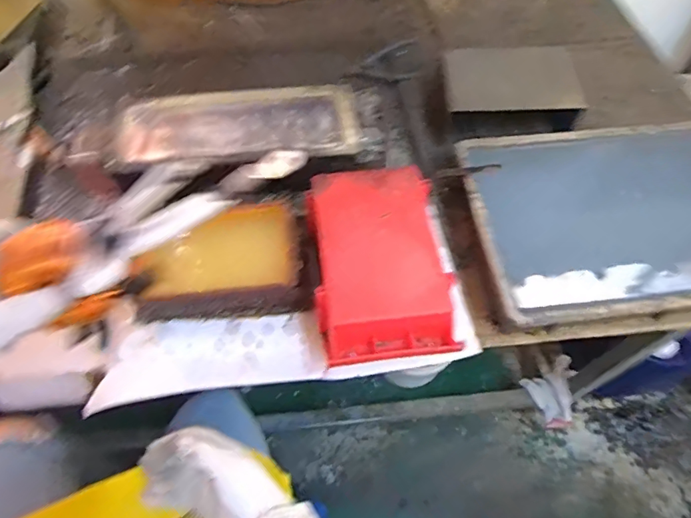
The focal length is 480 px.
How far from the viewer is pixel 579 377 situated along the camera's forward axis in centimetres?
115.4

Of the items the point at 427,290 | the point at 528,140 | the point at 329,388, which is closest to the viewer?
the point at 427,290

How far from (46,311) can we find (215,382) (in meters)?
0.243

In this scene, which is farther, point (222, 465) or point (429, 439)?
point (429, 439)

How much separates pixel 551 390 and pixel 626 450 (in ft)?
1.086

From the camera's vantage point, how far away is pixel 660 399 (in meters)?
1.377

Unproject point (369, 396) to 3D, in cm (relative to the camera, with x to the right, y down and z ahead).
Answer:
(7.2, 40.7, 142.7)

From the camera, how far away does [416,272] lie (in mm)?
541

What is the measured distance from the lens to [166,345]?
0.609 metres

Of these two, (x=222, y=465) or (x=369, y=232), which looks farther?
(x=369, y=232)

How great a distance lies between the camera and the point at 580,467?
1307 mm

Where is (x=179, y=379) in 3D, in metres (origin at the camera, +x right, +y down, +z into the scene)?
(-0.197, 0.144, 0.573)

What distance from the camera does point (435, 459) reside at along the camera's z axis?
1.300 meters

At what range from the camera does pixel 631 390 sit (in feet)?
4.464

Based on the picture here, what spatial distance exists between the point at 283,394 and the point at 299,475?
221 mm

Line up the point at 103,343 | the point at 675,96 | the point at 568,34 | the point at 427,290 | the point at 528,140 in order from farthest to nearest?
the point at 568,34
the point at 675,96
the point at 528,140
the point at 103,343
the point at 427,290

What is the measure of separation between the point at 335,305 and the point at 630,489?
1232mm

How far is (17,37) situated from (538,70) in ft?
2.859

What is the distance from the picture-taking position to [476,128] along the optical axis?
778 mm

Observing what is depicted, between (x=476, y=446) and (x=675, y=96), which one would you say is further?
(x=476, y=446)

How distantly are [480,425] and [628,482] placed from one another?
411 mm

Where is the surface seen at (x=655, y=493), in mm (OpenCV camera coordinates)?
(830, 626, 1290)

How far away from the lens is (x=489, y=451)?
1.322 metres
